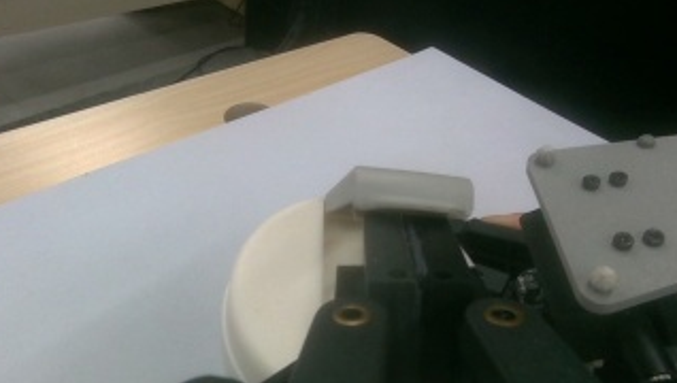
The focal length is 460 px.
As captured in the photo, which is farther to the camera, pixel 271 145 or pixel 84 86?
pixel 84 86

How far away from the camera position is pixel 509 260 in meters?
0.171

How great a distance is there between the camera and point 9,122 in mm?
1342

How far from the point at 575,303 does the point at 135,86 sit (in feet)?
5.504

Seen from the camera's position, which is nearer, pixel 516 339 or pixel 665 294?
pixel 516 339

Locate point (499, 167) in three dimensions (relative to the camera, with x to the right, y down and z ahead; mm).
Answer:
(138, -21, 393)

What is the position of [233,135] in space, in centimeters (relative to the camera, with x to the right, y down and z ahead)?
(-8.3, -4.5, 37.2)

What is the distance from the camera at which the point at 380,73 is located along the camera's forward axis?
48.8 centimetres

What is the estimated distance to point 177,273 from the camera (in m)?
0.266

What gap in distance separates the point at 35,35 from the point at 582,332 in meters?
2.049

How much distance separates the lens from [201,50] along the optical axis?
5.894 feet

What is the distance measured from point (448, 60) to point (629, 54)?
285 millimetres

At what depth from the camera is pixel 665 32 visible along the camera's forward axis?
1.914 feet

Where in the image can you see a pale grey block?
(399,190)

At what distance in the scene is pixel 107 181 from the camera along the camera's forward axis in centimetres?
31.3

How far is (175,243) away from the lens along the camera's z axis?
28.2cm

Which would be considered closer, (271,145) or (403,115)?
(271,145)

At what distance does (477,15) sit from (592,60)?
223 millimetres
